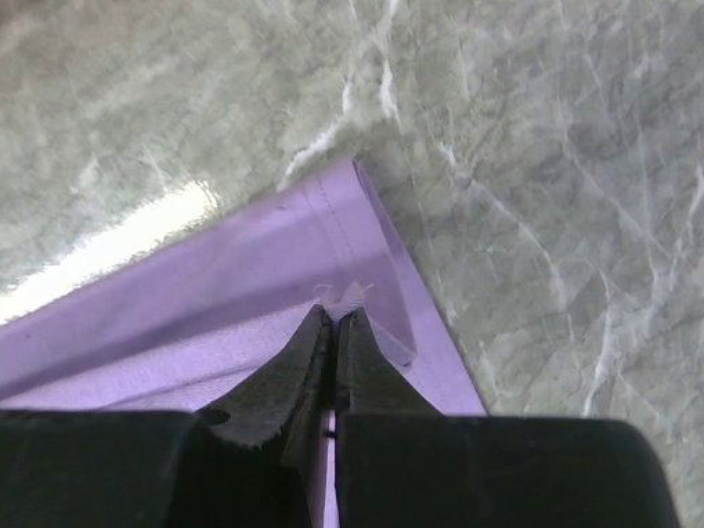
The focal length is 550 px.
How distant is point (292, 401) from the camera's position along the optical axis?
8.4 centimetres

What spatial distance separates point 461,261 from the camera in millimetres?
220

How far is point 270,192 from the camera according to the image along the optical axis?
0.216m

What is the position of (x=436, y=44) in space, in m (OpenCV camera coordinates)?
(0.032, -0.084, 0.205)

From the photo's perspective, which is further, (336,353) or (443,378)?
(443,378)

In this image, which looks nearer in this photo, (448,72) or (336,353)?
(336,353)

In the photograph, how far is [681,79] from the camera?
0.205m

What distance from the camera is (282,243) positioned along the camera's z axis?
21.7 centimetres

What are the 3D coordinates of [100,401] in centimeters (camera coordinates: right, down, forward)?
(-10.1, 5.5, 22.0)

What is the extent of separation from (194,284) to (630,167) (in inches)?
7.08

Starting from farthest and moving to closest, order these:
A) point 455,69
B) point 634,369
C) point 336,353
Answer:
point 634,369 → point 455,69 → point 336,353

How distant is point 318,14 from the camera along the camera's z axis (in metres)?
0.203

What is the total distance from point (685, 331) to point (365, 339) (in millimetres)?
174

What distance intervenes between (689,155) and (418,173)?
0.108m

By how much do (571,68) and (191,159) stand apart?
0.152 m

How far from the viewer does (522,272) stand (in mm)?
220

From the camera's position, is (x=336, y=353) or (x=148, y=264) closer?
(x=336, y=353)

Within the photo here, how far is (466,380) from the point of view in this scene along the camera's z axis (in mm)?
229

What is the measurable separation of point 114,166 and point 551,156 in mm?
173

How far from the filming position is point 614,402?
23.0 cm

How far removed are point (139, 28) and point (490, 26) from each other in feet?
0.439

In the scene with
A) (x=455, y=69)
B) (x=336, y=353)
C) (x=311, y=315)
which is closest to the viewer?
(x=336, y=353)

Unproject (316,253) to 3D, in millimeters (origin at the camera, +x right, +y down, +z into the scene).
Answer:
(-14, -4, 216)
